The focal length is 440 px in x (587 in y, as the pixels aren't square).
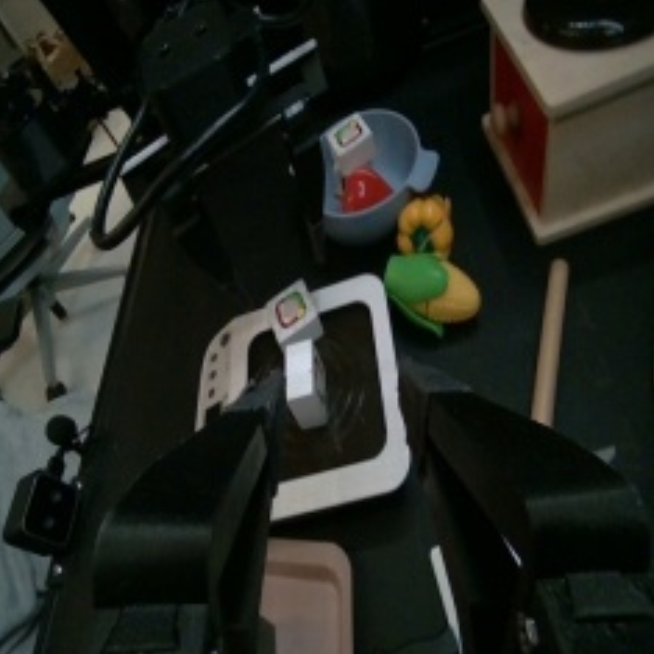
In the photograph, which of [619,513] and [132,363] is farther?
[132,363]

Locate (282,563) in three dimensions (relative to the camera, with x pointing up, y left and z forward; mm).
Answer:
(-130, 33, 318)

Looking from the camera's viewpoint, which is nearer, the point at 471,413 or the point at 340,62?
the point at 471,413

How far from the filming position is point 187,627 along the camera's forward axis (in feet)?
0.230

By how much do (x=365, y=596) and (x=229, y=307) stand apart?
26.6 centimetres

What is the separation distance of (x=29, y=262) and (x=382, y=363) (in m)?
1.484

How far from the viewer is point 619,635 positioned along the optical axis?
0.067 metres

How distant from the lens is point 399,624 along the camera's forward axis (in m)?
0.285

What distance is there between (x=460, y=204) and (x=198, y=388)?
295mm

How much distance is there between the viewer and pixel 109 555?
0.071 m

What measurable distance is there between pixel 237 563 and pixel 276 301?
0.277m

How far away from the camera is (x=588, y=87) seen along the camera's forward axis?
30.7 cm

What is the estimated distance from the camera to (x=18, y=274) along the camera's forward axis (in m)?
1.393

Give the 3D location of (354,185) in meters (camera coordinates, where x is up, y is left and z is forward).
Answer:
(0.101, -0.026, 0.415)

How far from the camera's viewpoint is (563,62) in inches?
12.87

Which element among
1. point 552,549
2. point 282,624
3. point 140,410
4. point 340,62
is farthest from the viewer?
point 340,62

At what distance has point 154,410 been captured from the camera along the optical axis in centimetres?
43.5

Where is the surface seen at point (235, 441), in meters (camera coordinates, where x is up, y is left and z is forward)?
(-0.020, 0.021, 0.100)

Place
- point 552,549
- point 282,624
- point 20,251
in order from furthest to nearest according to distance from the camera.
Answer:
point 20,251 → point 282,624 → point 552,549

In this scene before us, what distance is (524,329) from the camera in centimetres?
35.5

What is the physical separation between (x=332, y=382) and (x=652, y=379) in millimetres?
230

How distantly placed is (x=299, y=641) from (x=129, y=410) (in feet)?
0.839
